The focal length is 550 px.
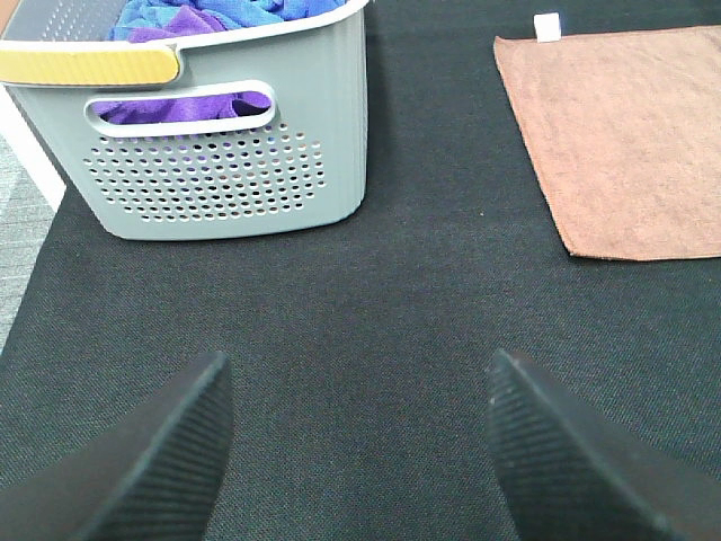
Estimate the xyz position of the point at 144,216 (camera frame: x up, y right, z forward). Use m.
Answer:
(0.022, -0.166, 0.435)

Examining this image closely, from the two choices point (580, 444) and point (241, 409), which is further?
point (241, 409)

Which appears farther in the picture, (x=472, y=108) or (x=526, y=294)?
(x=472, y=108)

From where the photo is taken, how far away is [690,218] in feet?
1.505

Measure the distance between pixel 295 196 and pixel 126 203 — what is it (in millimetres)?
127

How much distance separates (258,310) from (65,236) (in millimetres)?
191

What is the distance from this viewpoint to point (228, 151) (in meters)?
0.385

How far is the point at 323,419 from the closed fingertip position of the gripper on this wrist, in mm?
259

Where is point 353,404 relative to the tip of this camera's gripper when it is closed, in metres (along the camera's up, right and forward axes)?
(-0.074, -0.003, 0.250)

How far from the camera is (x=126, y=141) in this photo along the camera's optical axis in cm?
37.3

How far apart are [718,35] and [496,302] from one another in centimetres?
45.7

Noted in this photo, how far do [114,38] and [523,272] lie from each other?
1.349ft

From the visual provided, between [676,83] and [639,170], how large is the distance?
14.5 cm

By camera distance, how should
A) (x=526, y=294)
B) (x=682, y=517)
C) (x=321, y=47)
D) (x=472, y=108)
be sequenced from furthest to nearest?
(x=472, y=108), (x=526, y=294), (x=321, y=47), (x=682, y=517)

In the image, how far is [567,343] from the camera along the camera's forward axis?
39.3cm

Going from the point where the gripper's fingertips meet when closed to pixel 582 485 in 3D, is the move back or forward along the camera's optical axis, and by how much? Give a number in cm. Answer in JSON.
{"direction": "back", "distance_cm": 4.3}

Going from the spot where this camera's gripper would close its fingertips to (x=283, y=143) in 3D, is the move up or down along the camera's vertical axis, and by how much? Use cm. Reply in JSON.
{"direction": "up", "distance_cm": 10.3}

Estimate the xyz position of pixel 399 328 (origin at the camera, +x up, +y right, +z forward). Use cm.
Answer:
(-6.1, 3.0, 40.6)

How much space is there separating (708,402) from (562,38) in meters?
0.432

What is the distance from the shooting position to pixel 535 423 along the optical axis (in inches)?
3.75

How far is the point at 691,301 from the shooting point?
0.410m

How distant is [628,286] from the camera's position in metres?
0.421

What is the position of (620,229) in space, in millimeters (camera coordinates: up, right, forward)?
(13, 212, 454)

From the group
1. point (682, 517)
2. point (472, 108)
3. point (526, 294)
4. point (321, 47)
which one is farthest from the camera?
point (472, 108)

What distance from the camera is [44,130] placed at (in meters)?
0.367

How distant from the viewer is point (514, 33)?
0.645 m

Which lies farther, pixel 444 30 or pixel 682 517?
pixel 444 30
